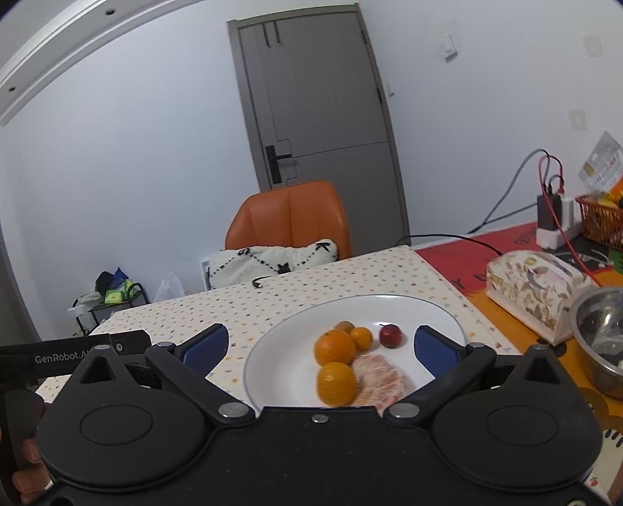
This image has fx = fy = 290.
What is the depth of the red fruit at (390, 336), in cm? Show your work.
Physical size ≈ 2.5 cm
Opposite edges: (390, 324), (390, 348)
Size in pixels = 348 − 324 = 24 px
Depth = focal length × physical size ÷ size in pixels = 290 × 2.5 ÷ 24 = 30.2 cm
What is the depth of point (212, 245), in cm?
175.6
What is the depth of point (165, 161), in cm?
157.9
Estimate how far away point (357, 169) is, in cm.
171.6
